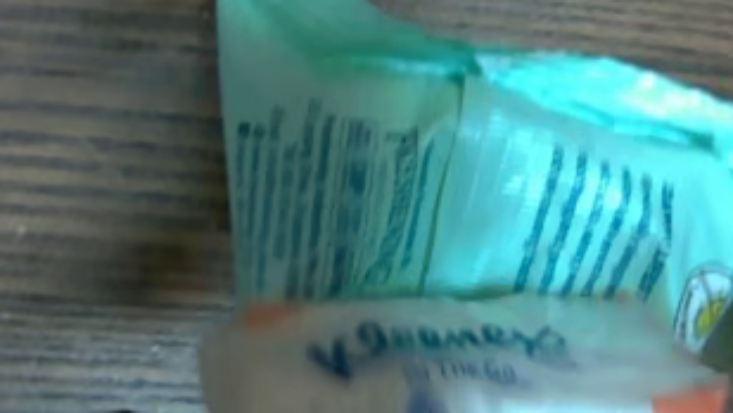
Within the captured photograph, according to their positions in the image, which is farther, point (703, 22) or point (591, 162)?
point (703, 22)

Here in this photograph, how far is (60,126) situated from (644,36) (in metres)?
0.089

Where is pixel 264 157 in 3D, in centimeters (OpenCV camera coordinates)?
(-1.2, -0.6, 9.3)

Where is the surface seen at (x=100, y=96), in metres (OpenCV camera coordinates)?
(-0.038, -0.016, 0.114)

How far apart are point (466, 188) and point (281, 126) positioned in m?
0.023

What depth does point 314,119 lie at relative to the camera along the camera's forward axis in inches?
3.58

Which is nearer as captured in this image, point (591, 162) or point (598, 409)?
point (598, 409)

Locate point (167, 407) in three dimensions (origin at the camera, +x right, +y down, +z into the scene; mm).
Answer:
(-31, 32, 125)

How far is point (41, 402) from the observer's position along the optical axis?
0.405 ft

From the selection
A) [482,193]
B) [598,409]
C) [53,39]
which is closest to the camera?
[598,409]

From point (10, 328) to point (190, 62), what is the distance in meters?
0.049

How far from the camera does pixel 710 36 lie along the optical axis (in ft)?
0.392

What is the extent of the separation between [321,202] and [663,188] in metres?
0.042

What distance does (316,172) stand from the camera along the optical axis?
0.091 metres

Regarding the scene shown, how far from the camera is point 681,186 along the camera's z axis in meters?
0.094

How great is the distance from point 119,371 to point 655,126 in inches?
3.48

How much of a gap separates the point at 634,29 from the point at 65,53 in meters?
0.085

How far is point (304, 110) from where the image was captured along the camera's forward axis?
9.1 centimetres

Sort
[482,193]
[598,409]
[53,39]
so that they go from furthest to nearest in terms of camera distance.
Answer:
[53,39] > [482,193] > [598,409]

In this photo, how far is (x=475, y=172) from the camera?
0.088 metres

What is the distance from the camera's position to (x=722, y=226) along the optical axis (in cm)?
9.6

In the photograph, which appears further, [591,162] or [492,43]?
[492,43]

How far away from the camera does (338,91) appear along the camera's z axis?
9.1 cm
